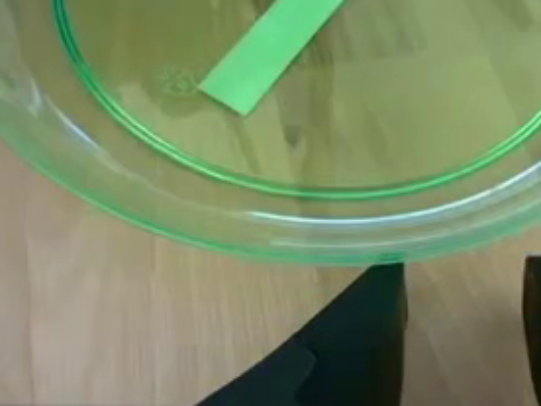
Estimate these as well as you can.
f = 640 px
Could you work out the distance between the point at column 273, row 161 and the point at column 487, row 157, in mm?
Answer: approx. 41 mm
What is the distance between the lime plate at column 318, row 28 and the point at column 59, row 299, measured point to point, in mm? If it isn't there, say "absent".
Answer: approx. 71 mm
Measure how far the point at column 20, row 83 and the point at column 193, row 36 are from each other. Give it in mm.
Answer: approx. 33 mm
